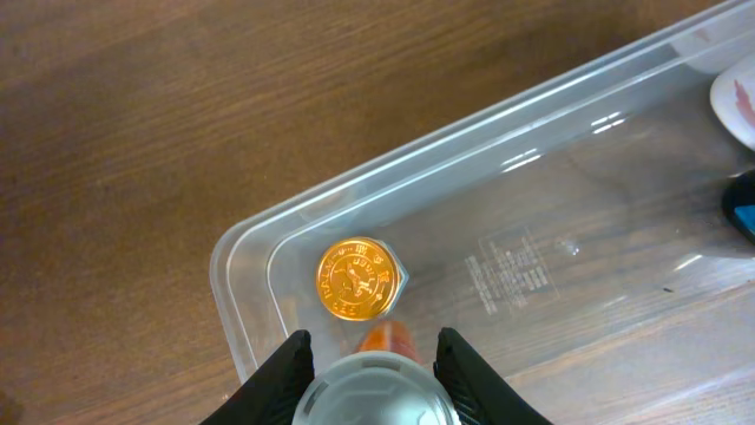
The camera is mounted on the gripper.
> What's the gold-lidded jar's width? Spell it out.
four centimetres
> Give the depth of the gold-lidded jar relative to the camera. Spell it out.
eighteen centimetres
